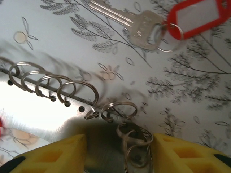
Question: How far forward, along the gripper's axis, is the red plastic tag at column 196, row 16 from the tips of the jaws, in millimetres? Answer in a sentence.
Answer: The fingertips would draw even with the red plastic tag at column 196, row 16 after a forward move of 32 mm.

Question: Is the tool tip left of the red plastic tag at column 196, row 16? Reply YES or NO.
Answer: YES.

